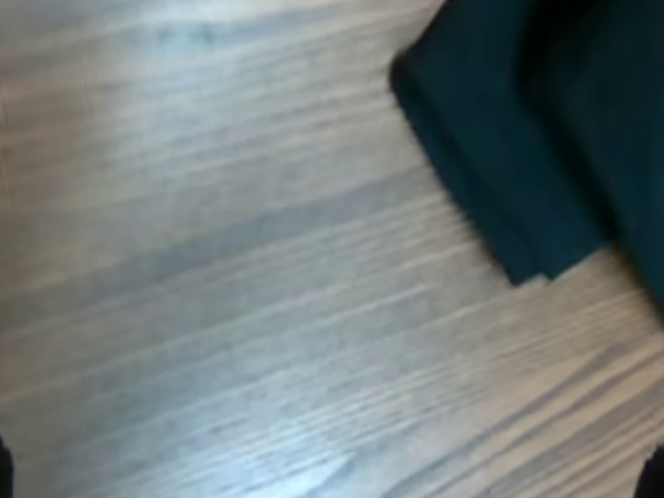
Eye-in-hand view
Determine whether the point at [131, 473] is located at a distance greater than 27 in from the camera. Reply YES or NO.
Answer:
NO
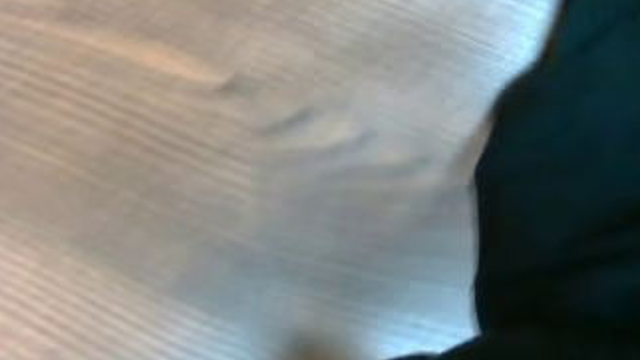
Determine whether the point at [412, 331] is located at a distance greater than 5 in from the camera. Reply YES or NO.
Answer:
YES
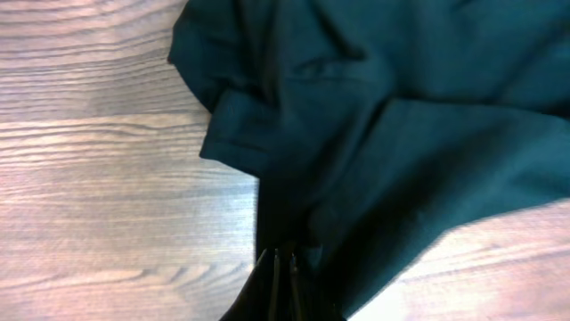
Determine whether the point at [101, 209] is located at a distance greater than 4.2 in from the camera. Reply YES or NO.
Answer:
YES
